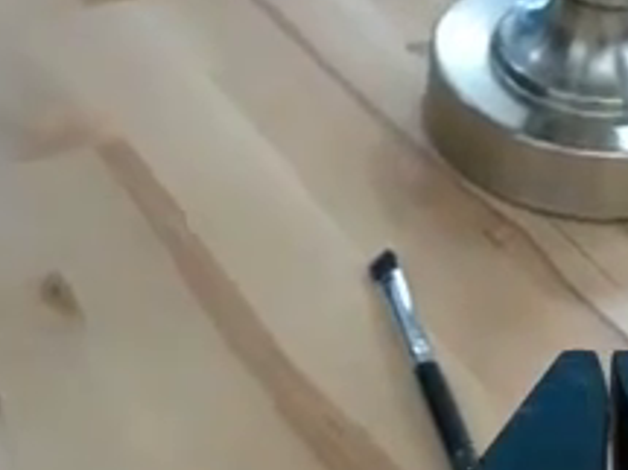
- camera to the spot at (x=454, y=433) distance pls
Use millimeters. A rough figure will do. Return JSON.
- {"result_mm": 275}
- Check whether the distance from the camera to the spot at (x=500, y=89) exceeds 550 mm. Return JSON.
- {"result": false}
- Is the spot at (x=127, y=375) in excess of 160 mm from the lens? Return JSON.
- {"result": true}
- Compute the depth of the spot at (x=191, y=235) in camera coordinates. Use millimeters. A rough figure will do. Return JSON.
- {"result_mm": 343}
